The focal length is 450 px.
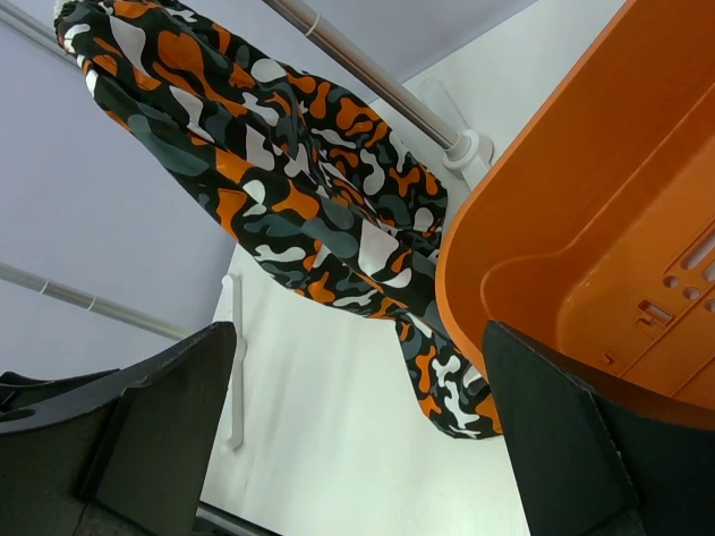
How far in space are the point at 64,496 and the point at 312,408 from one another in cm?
55.0

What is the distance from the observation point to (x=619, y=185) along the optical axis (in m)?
0.34

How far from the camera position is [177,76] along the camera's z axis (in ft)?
0.92

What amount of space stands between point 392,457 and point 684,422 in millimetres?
441

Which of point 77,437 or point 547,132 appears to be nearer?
point 77,437

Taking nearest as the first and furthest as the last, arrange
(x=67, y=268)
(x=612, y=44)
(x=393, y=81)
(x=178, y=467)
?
(x=178, y=467) → (x=612, y=44) → (x=393, y=81) → (x=67, y=268)

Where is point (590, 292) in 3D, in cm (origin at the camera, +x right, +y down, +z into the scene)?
(19.3, 2.1, 36.2)

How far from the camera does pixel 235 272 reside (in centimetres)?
94.9

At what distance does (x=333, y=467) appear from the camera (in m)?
0.52

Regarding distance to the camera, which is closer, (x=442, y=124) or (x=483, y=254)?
(x=483, y=254)

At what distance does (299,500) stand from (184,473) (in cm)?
49.2

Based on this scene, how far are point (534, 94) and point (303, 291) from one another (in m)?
0.37

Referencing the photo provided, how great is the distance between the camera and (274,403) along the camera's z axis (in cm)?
65.8

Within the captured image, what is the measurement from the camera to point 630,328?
331 millimetres

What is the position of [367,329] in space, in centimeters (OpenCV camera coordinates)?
(1.3, 7.9, 57.5)

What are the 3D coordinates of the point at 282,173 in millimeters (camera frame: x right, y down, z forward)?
(-45, -57, 269)

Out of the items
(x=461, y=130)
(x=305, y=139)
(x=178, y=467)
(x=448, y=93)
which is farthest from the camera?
(x=448, y=93)

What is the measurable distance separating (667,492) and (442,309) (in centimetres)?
21.4

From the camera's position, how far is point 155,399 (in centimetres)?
9.4

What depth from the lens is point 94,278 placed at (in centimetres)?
83.6

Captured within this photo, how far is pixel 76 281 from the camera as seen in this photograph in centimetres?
81.4

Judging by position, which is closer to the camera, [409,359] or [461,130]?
[409,359]

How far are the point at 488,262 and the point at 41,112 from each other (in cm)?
90.0
